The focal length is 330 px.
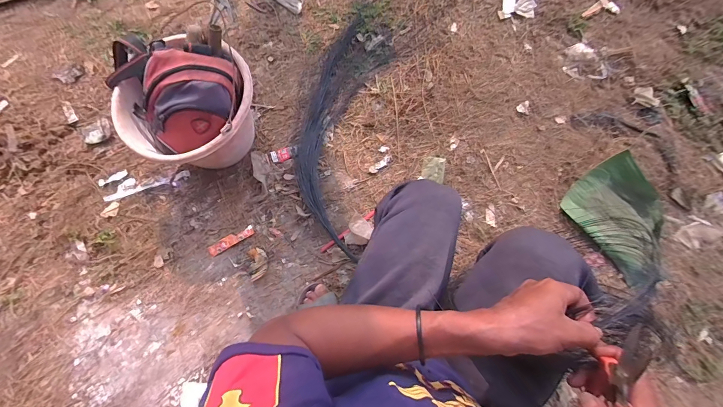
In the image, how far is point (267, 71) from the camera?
35.74 inches

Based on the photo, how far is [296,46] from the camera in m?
0.930

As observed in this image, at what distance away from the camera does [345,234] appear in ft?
2.542

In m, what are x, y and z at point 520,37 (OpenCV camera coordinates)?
(0.443, -0.462, 0.924)

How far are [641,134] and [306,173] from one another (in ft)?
2.813

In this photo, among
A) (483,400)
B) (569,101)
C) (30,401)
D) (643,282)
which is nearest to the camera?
(483,400)

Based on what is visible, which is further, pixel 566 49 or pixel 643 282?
pixel 566 49

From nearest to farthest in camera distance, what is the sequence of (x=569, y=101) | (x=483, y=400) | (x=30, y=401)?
1. (x=483, y=400)
2. (x=30, y=401)
3. (x=569, y=101)

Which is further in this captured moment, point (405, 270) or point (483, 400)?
point (405, 270)

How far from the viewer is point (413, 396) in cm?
29.7

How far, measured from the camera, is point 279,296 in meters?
0.777

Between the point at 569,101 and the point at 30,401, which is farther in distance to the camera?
the point at 569,101

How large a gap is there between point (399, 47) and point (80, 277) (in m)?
0.979

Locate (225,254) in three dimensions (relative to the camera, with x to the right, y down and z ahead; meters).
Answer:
(-0.326, 0.123, 0.800)

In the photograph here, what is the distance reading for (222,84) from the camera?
662 millimetres

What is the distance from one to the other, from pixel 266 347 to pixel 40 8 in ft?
4.061

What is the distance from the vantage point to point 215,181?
83.1cm

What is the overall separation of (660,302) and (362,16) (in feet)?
3.429

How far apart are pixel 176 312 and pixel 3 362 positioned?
336 millimetres

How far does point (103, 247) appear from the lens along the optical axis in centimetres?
79.3

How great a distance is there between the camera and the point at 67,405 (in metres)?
0.675

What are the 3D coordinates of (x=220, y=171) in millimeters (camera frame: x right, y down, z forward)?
(-358, -81, 845)

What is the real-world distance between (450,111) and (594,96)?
0.395 m
